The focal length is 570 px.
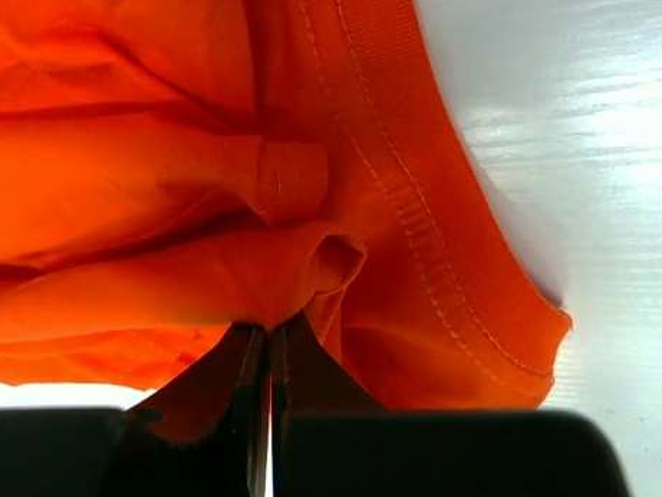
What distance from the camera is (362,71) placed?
0.485 ft

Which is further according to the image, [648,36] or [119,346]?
[119,346]

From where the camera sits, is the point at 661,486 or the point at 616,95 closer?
the point at 616,95

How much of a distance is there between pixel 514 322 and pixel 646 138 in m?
0.063

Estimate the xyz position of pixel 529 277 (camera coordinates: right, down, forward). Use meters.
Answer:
(0.061, 0.009, 0.180)

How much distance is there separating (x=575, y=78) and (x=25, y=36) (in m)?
0.141

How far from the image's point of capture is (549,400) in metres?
0.214

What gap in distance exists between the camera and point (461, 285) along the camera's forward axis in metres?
0.173

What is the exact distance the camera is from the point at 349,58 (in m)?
0.146

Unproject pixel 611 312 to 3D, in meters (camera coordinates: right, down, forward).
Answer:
(0.087, 0.020, 0.182)

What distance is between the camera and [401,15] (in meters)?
0.138

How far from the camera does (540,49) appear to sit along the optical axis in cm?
13.7

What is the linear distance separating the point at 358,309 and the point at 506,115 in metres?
0.072

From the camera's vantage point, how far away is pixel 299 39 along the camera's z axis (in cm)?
14.5

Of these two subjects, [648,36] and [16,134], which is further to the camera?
[16,134]

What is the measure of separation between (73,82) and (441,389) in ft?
0.479

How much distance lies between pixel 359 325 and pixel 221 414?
109mm

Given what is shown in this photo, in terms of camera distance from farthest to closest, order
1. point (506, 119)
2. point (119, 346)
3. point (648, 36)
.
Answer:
point (119, 346) → point (506, 119) → point (648, 36)

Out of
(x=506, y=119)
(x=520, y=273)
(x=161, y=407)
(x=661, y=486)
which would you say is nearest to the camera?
(x=161, y=407)

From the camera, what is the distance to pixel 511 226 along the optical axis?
6.71 inches

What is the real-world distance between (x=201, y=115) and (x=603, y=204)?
113 millimetres

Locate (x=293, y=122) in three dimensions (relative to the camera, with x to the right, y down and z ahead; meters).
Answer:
(-0.011, -0.035, 0.158)

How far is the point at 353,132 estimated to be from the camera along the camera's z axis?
158 millimetres
